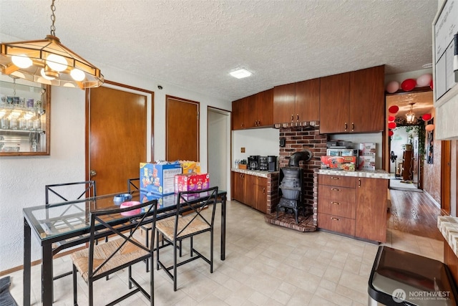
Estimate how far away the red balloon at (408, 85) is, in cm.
287.5
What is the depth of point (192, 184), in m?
2.10
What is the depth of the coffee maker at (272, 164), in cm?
411.3
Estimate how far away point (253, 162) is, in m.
4.41
